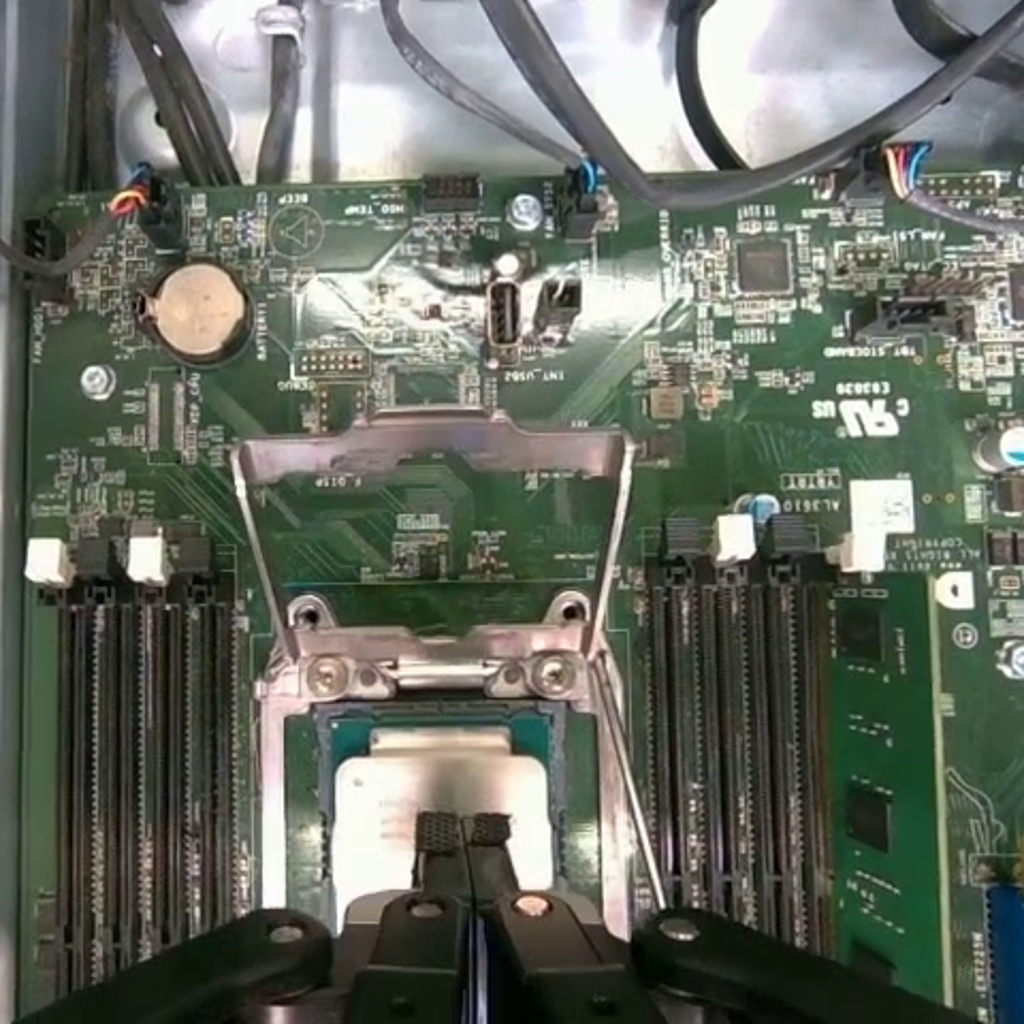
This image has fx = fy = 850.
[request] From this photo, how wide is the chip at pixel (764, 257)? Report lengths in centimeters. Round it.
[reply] 1 centimeter
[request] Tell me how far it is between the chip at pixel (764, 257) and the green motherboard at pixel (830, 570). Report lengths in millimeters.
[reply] 70 millimeters
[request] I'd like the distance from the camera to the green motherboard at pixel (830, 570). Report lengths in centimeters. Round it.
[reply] 17 centimeters
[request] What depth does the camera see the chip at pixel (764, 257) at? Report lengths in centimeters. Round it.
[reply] 18 centimeters
